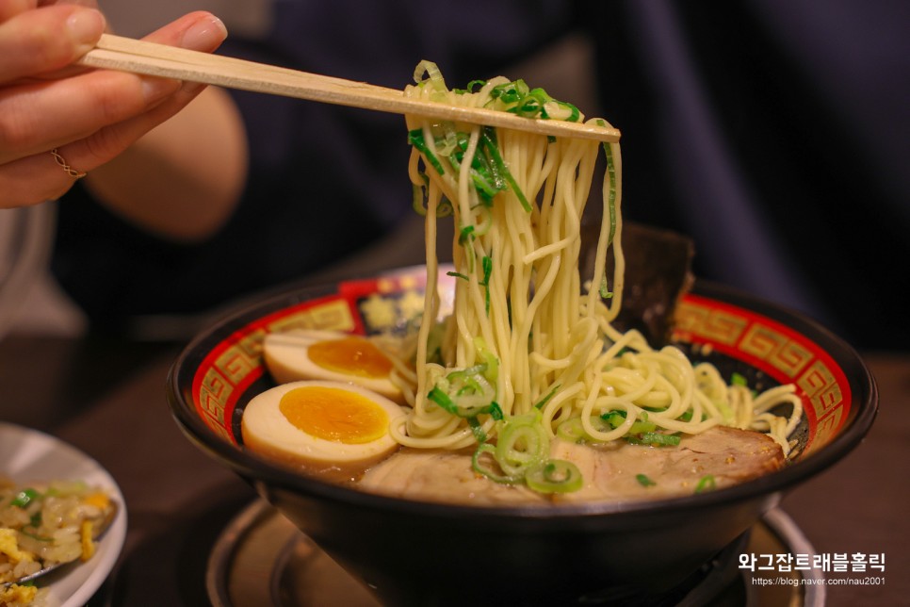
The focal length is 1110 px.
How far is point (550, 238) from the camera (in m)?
0.356
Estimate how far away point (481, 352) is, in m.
0.352
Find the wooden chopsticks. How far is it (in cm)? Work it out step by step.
Location: (309, 87)
Edges: (83, 57), (618, 139)
Size in the image = sqrt((618 - 83)^2 + (139 - 57)^2) = 541 px
True size ≈ 15.4 cm
Depth = focal length * true size / size in the image = 1110 * 15.4 / 541 = 31.6 cm
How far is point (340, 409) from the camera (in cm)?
35.7
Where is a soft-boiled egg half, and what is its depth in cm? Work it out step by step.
Location: (321, 426)
Edges: (240, 422), (398, 420)
Size in the image = sqrt((398 - 240)^2 + (422 - 420)^2) = 158 px
True size ≈ 4.9 cm
Depth = focal length * true size / size in the image = 1110 * 4.9 / 158 = 34.4 cm
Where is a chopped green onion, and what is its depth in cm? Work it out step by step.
Location: (653, 439)
Edges: (625, 438), (678, 440)
Size in the image = sqrt((678 - 625)^2 + (440 - 438)^2) = 53 px
True size ≈ 1.6 cm
Depth = focal length * true size / size in the image = 1110 * 1.6 / 53 = 33.5 cm
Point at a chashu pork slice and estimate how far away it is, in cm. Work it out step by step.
Location: (596, 471)
Edges: (363, 483), (781, 456)
Size in the image = sqrt((781 - 363)^2 + (483 - 456)^2) = 419 px
True size ≈ 12.2 cm
Depth = focal length * true size / size in the image = 1110 * 12.2 / 419 = 32.3 cm
